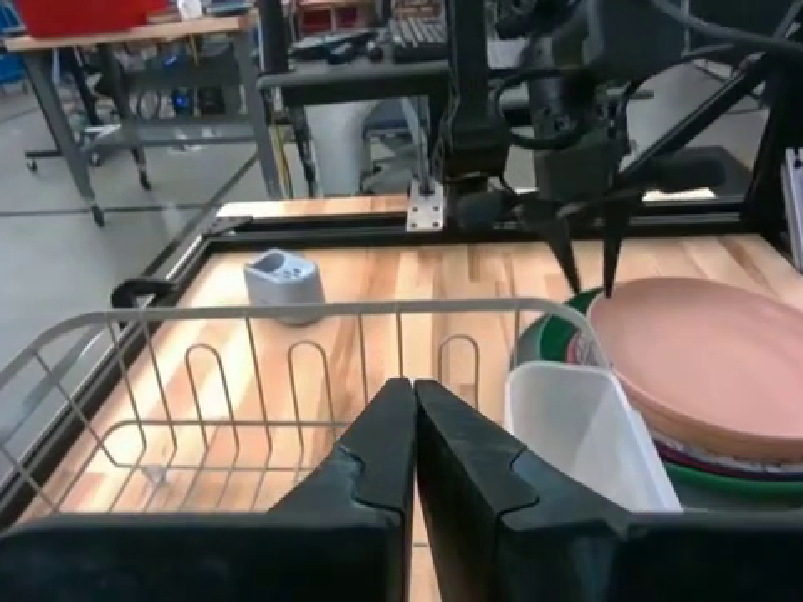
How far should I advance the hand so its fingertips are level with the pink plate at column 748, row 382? About 26.4cm along the axis.
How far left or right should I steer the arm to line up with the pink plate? Maybe 27.7cm to the right.
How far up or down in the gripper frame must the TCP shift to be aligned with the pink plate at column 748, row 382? The gripper should go 13.5cm down.
